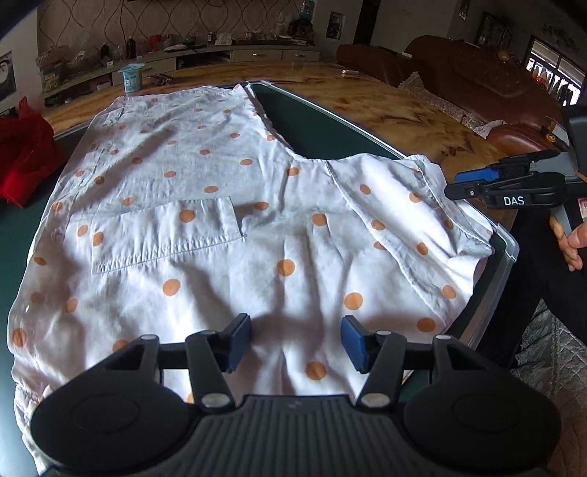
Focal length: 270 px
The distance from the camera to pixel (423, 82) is 1.423 m.
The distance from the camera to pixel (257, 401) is 0.057 m.
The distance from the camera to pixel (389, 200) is 0.257 m.
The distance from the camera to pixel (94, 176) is 0.231 m.
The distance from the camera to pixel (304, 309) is 0.175 m.
